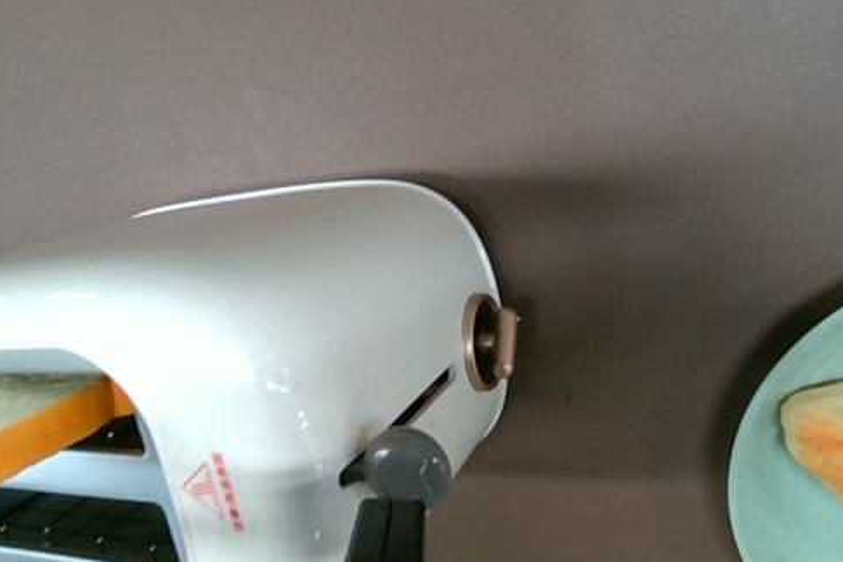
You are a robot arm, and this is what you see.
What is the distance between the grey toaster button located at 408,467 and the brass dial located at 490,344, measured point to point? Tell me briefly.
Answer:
Approximately 10.6 cm.
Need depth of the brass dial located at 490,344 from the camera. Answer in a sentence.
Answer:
It's roughly 27.3 cm from the lens.
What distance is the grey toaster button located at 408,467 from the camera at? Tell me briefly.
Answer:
17.4 cm.
